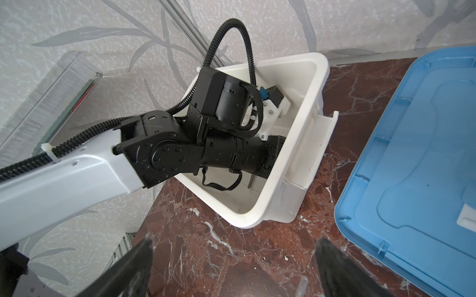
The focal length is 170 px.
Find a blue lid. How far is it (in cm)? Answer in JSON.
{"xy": [399, 206], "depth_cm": 23.9}
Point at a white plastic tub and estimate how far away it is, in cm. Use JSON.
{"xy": [268, 199], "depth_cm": 18.0}
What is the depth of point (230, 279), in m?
0.340
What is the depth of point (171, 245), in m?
0.477
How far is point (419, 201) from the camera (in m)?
0.229
